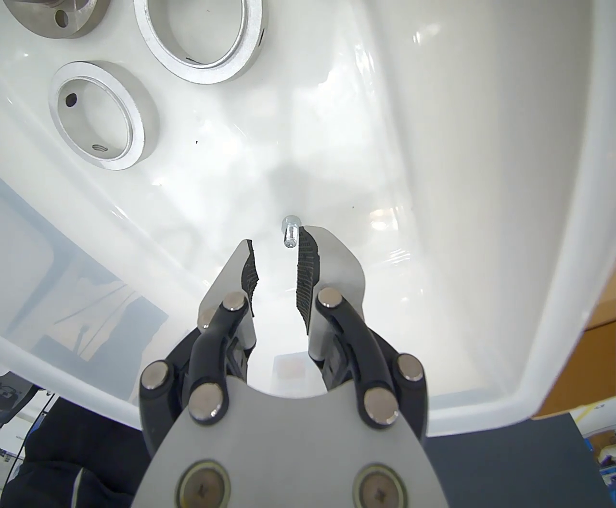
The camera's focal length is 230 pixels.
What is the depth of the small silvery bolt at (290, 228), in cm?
15.1
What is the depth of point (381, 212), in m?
0.14
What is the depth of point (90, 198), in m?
0.15
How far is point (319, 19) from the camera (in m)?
0.09
